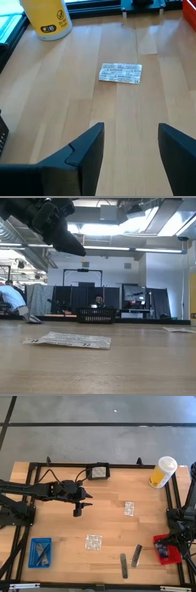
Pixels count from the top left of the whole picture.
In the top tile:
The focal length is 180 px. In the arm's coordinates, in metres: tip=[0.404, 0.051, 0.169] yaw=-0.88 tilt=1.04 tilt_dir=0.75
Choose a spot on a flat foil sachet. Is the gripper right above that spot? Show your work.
Flat foil sachet: pixel (121, 73)
Where the gripper would land: (134, 193)
Offset right in the image: about -0.013 m
Offset up in the image: about 0.232 m
Image right, in the arm's axes = (cos(yaw), sin(yaw)) = (cos(-0.88), sin(-0.88)) = (0.637, -0.771)
Image up, in the arm's axes = (-sin(yaw), cos(yaw)) = (0.771, 0.637)
Move = offset right * image right + offset up * image up = -0.013 * (0.637, -0.771) + 0.232 * (0.771, 0.637) = (0.171, 0.158) m
Goal = tip + move = (0.404, 0.051) + (0.171, 0.158) = (0.575, 0.209) m
Length of the move = sqrt(0.171^2 + 0.158^2) = 0.233 m
Lined up (within 0.02 m)? 0.233 >= 0.02, so no
